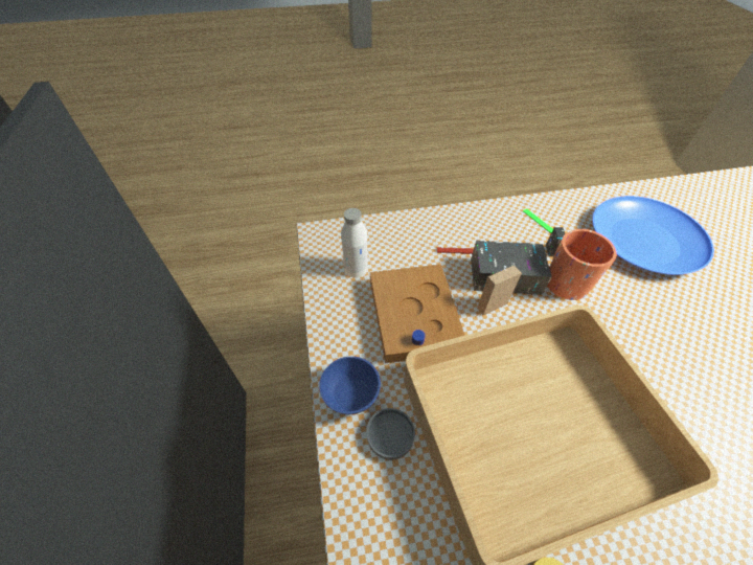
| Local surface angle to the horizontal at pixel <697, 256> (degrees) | 28° |
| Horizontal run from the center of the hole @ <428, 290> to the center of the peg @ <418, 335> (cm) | 10.7 cm |
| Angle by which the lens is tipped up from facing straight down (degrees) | 39° |
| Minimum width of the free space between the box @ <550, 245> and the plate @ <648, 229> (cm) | 8.2 cm |
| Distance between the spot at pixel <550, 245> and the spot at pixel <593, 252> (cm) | 8.7 cm |
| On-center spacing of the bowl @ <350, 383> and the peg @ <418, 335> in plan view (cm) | 13.4 cm |
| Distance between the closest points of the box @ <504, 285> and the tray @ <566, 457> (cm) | 6.0 cm |
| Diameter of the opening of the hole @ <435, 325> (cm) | 2.6 cm |
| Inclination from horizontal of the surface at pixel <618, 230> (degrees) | 0° |
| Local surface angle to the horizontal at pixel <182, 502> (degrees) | 90° |
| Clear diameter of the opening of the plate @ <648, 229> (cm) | 22.3 cm |
